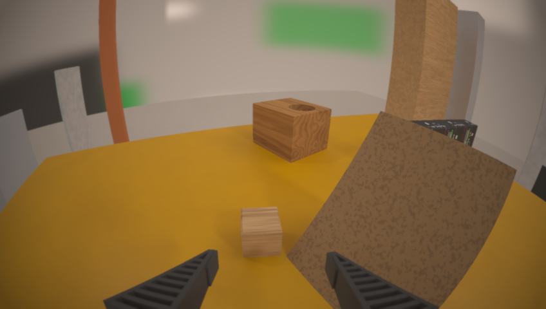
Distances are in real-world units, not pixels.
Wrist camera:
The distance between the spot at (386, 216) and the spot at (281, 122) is 22 centimetres.
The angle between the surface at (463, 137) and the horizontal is 90 deg.
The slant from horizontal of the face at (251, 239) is 90 deg.
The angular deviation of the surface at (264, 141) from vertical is 0 deg.
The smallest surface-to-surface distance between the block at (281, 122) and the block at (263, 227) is 14 centimetres.
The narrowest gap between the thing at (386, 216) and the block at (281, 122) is 14 centimetres.
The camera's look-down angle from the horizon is 26 deg.
